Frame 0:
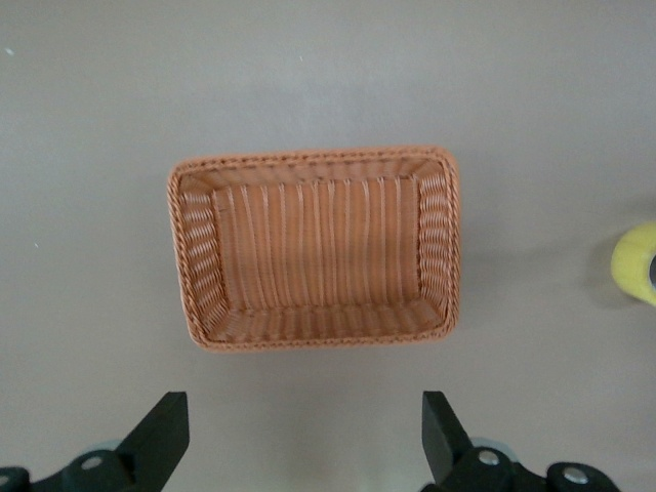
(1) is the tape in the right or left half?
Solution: right
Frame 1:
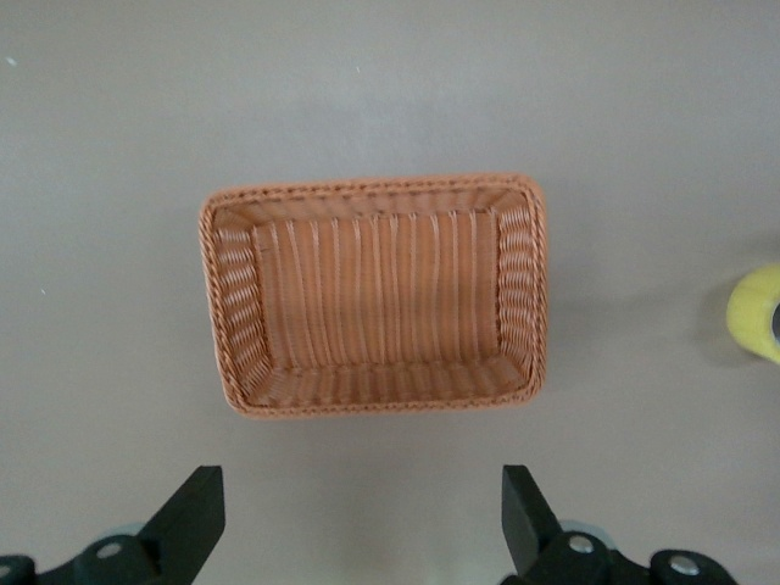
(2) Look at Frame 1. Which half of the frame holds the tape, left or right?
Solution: right
